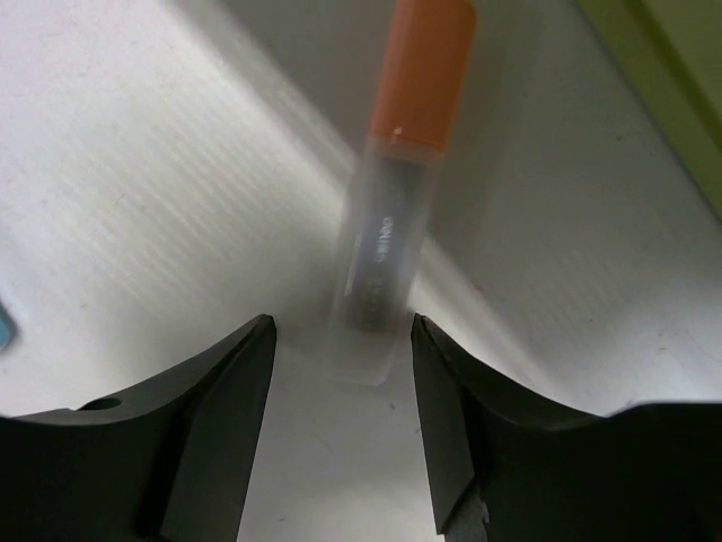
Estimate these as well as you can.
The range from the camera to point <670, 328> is 16.0 centimeters.
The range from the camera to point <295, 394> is 15.5 centimeters.
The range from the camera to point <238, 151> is 13.7 centimeters.
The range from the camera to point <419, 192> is 13.4 centimeters.
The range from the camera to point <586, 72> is 14.0 centimeters.
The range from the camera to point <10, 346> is 14.5 centimeters.
